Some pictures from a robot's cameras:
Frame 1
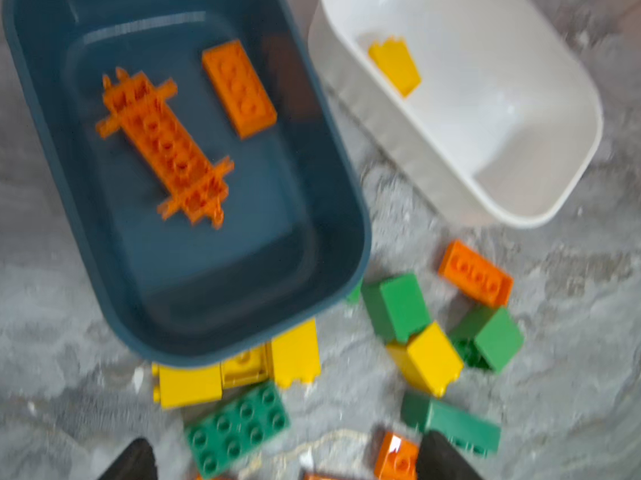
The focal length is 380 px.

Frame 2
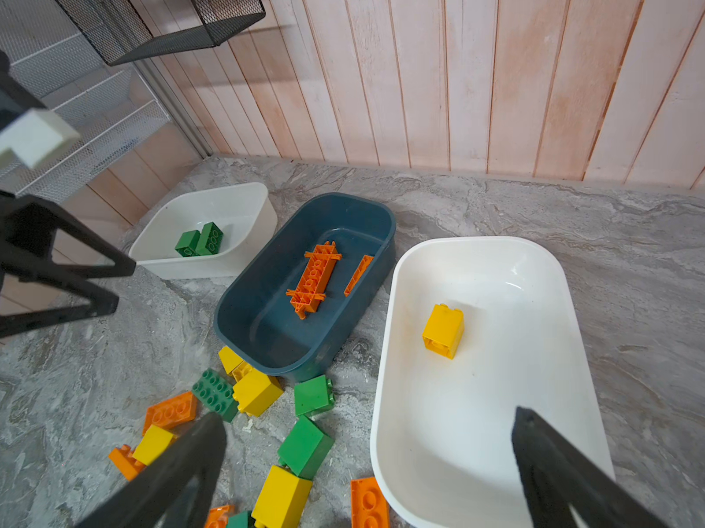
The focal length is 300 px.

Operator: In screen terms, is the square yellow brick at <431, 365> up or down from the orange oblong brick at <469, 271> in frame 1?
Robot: Down.
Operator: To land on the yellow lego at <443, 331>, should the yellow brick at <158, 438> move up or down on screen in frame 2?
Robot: Up.
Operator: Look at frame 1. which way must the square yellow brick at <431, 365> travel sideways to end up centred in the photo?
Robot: Left.
